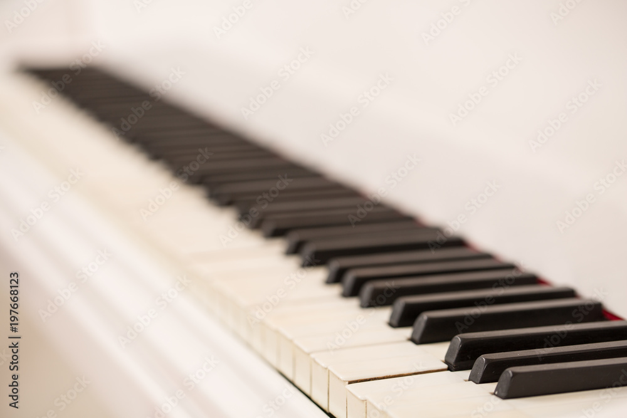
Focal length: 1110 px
1. Is the surface at (300, 269) or is the black key at (501, 317) the farther one from the camera?
The surface at (300, 269).
2. please estimate depth for the surface at (422, 237)
48.2cm.
3. How far into the scene is the surface at (617, 99), counting from the camera?
40.2cm.
4. From the camera, how far is the surface at (500, 227)?
46.3cm.
5. How far is it from the black key at (501, 317) over to the surface at (422, 237)?
10.7cm.
